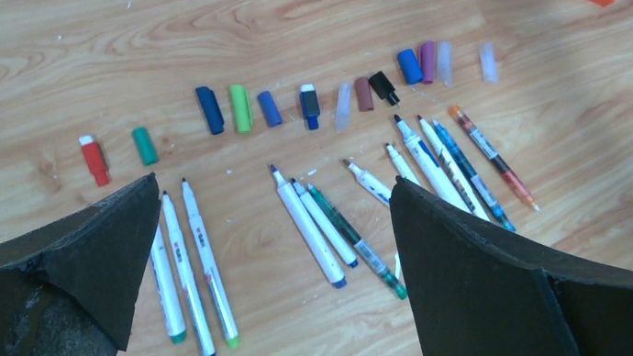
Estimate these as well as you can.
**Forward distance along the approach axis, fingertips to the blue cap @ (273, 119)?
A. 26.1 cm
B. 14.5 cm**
B. 14.5 cm

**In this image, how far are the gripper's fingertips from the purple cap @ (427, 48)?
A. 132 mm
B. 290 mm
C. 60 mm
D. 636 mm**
B. 290 mm

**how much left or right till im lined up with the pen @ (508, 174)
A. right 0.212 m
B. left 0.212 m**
A. right 0.212 m

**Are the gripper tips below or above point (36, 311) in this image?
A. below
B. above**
B. above

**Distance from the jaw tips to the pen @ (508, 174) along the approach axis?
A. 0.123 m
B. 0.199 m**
A. 0.123 m

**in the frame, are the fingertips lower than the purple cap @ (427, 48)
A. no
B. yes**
B. yes

